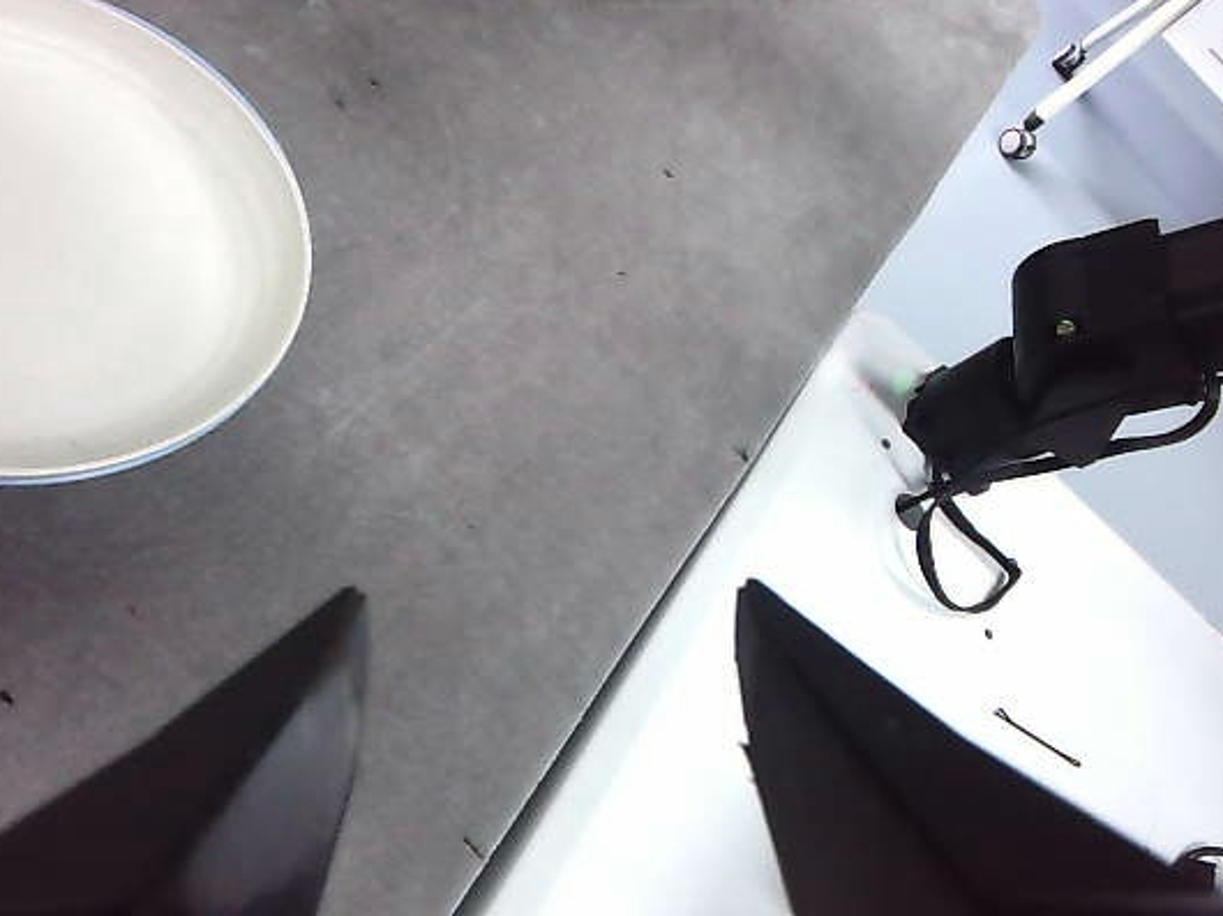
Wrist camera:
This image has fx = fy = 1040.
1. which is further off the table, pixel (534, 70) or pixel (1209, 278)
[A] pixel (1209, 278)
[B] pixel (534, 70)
[A] pixel (1209, 278)
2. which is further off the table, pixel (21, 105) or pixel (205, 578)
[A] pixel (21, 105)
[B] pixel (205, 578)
[A] pixel (21, 105)
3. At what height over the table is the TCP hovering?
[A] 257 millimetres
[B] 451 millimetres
[A] 257 millimetres
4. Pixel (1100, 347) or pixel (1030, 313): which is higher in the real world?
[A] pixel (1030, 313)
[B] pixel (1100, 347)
[B] pixel (1100, 347)
